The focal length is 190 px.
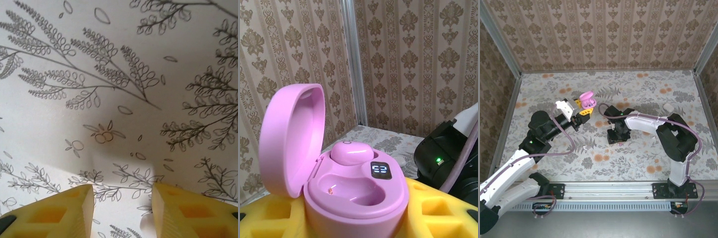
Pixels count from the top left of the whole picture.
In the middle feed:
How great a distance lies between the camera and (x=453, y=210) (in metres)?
0.065

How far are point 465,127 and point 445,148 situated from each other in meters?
0.030

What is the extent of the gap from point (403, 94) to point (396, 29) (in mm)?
257

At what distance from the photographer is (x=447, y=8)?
614 millimetres

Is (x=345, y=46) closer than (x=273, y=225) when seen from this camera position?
No

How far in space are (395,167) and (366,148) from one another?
0.017 meters

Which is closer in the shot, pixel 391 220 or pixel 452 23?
pixel 391 220

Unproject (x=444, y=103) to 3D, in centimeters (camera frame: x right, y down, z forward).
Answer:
(32.2, -5.9, 73.4)

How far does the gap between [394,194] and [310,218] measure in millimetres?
30

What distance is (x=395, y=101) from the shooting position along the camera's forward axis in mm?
862

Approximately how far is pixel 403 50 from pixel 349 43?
0.807ft

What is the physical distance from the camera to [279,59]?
612 millimetres

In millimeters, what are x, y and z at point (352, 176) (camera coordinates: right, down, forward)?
(-3, 23, 78)

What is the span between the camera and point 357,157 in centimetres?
9.0

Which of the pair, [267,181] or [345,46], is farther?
[345,46]

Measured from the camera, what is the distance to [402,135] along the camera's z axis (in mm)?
807

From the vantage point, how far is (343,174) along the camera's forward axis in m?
0.080

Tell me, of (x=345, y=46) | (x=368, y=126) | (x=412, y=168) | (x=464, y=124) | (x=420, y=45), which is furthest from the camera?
(x=368, y=126)

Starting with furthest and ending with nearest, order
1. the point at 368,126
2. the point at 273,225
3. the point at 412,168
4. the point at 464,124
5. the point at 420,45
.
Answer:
the point at 368,126 → the point at 420,45 → the point at 412,168 → the point at 464,124 → the point at 273,225

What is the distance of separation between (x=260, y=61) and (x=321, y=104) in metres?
0.566

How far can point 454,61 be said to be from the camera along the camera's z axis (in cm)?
66.1

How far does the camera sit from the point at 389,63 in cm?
80.3

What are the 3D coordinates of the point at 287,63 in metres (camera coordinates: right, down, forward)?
(-0.241, -0.188, 0.638)
